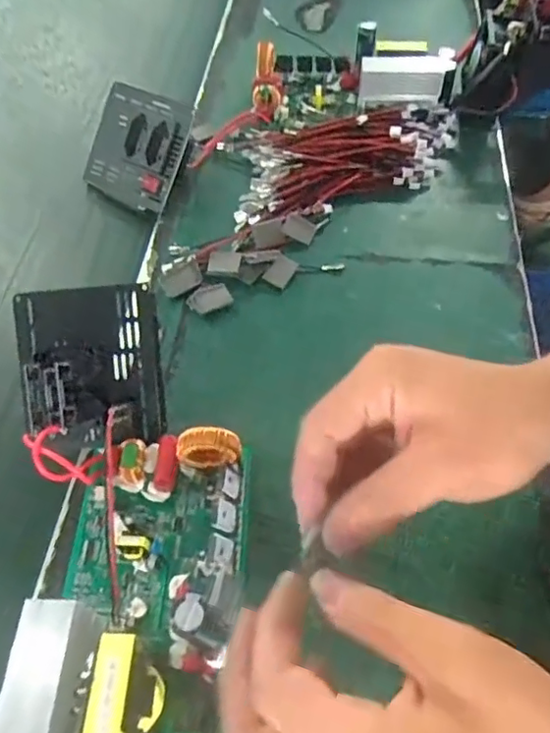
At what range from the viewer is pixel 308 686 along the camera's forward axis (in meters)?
0.192

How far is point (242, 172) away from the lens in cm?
49.0

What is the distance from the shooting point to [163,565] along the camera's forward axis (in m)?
0.307

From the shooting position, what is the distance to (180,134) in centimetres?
45.7

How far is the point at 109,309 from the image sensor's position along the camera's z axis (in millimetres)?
343

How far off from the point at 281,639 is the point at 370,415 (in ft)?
0.316

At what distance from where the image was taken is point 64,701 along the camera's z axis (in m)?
0.231

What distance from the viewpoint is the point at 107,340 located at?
0.344 metres

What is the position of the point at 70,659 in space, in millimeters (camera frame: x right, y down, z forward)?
(-87, 125, 241)

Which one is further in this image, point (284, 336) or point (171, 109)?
point (171, 109)

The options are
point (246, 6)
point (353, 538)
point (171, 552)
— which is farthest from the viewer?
point (246, 6)

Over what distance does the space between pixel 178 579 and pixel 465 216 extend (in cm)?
34.8

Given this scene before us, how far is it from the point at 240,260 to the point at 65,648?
27.8 cm

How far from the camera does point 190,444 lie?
313mm

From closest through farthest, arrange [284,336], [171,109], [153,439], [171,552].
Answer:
[171,552] < [153,439] < [284,336] < [171,109]

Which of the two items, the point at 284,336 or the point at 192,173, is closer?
the point at 284,336

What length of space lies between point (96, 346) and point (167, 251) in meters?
0.125

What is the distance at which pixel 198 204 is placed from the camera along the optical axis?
0.472 metres

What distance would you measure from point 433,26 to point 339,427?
61.7 cm

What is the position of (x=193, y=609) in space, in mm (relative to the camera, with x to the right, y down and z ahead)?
(-35, 105, 244)

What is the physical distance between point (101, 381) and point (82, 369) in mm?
14

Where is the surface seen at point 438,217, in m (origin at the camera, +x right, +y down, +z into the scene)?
(0.132, -0.120, 0.453)

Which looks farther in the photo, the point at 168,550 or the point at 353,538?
the point at 168,550
